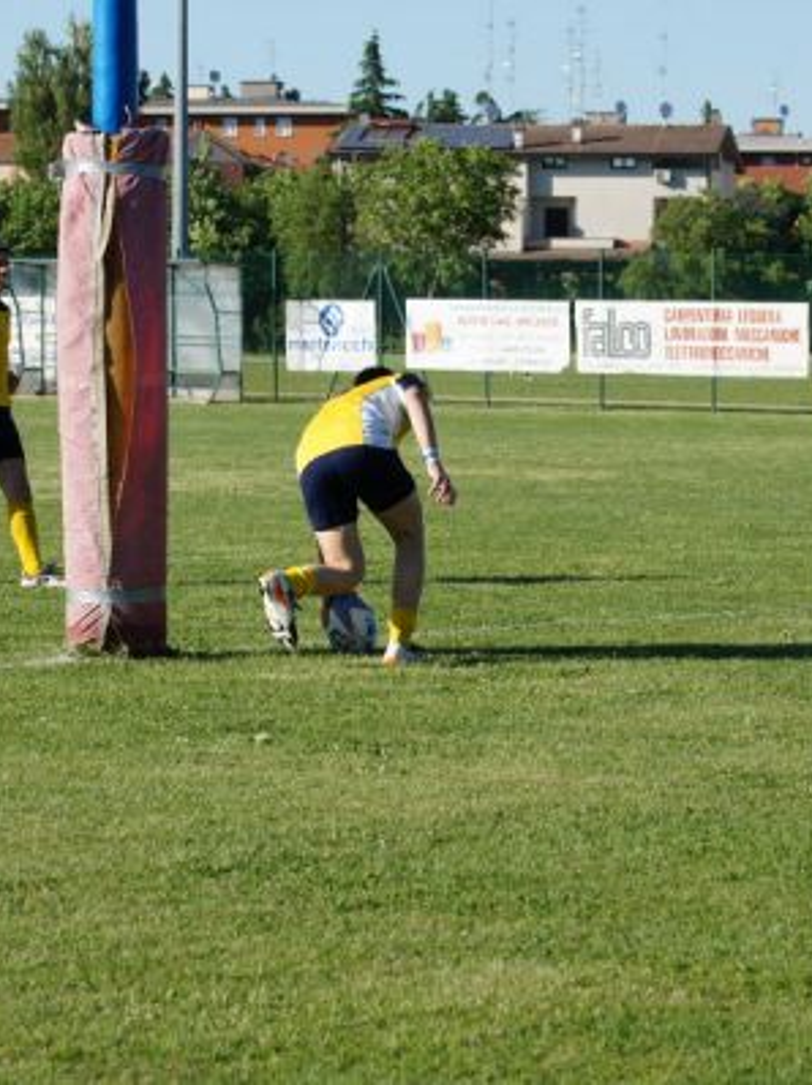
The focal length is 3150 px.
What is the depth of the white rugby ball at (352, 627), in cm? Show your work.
Edges: (350, 592), (350, 654)
Actual size ≈ 28.3 cm
Size in the image = 654 - 592 = 62 px
Distance from the camera = focal length × actual size / size in the image = 3150 × 28.3 / 62 = 1437.8 cm
